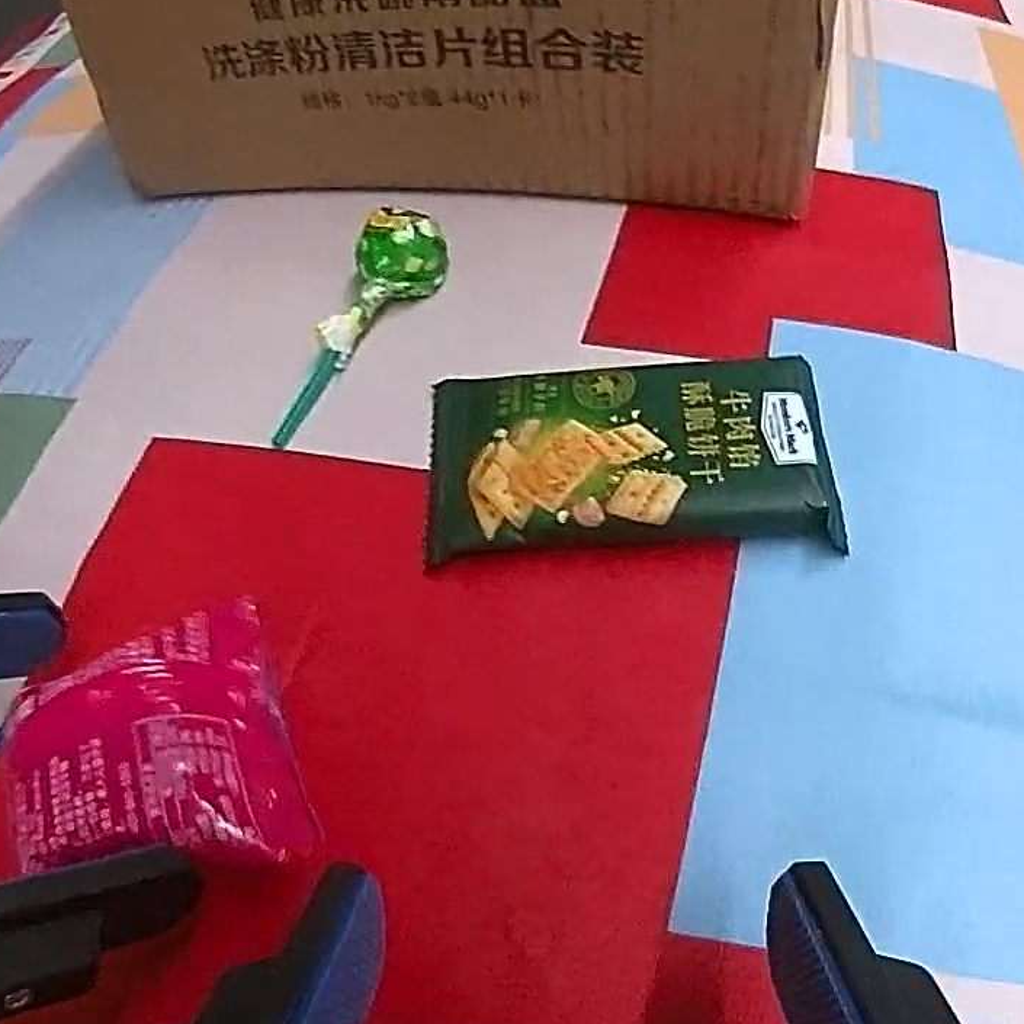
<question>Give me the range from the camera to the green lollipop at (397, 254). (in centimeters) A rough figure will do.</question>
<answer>21 cm.</answer>
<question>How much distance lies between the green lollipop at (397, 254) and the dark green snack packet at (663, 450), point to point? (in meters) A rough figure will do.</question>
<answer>0.09 m.</answer>
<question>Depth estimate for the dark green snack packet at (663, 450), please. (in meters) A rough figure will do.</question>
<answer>0.18 m.</answer>
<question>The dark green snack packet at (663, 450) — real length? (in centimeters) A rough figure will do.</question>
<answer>8 cm.</answer>
